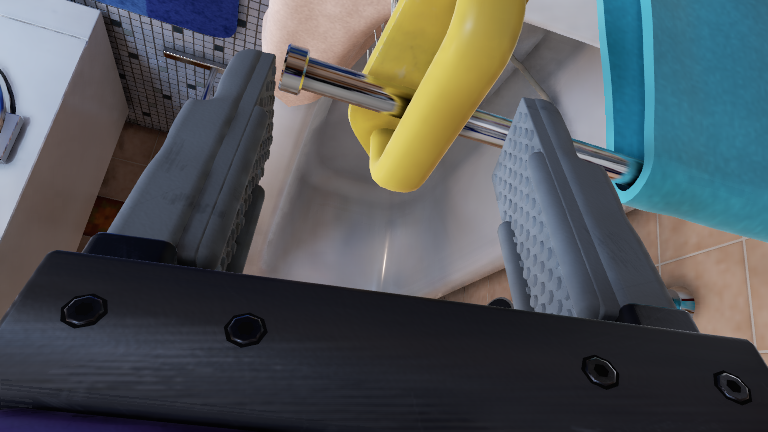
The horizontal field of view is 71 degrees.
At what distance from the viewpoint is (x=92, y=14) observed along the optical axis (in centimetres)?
142.2

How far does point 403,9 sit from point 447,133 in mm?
60

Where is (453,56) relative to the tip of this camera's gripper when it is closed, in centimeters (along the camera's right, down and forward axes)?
(2.4, -3.3, 5.1)

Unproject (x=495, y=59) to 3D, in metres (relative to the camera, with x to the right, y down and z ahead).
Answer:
(0.042, -0.059, 0.201)

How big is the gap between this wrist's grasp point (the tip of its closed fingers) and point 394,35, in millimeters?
116

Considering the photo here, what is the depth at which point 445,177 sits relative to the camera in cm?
169.3

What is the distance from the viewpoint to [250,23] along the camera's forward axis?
1.418m

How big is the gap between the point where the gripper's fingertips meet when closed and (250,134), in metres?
0.052

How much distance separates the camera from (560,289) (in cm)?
10.6

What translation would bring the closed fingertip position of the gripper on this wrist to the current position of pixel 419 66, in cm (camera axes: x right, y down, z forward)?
(1.5, -4.7, 11.5)

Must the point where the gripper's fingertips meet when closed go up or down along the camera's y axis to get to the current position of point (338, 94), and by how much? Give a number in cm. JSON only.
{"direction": "up", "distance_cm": 2.9}

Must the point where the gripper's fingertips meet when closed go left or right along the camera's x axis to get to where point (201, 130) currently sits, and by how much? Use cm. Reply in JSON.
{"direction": "left", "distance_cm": 3.8}

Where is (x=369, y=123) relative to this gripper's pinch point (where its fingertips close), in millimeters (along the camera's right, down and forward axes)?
(-11, -26, 154)

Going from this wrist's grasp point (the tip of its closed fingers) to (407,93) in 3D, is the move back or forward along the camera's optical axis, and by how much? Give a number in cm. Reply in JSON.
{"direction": "forward", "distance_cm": 10.0}

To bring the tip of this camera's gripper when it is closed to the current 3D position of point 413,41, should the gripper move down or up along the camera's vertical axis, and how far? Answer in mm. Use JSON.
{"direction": "up", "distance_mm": 56}

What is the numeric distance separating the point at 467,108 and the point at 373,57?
0.070 metres

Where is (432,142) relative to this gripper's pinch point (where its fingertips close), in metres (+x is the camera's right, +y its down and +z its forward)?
(0.020, -0.006, 0.090)

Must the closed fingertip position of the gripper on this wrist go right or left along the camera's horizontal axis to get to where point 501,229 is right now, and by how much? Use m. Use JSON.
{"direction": "right", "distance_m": 0.028}

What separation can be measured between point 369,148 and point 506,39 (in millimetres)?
139

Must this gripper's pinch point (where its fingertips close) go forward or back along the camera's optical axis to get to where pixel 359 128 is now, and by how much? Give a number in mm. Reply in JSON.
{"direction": "forward", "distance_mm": 158}
